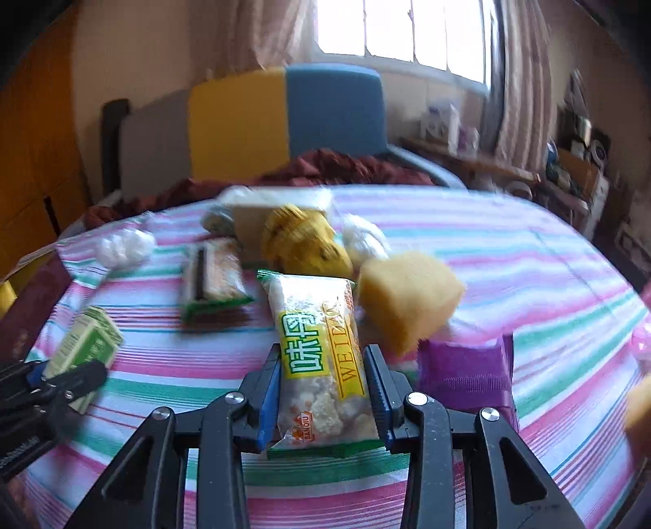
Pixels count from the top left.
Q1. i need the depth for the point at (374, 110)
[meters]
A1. 0.761

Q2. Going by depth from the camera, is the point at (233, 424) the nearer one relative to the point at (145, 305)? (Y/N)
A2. Y

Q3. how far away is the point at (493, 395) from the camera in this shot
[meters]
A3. 0.083

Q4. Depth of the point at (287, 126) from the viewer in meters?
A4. 0.750

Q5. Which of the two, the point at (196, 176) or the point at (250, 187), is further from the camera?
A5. point at (196, 176)

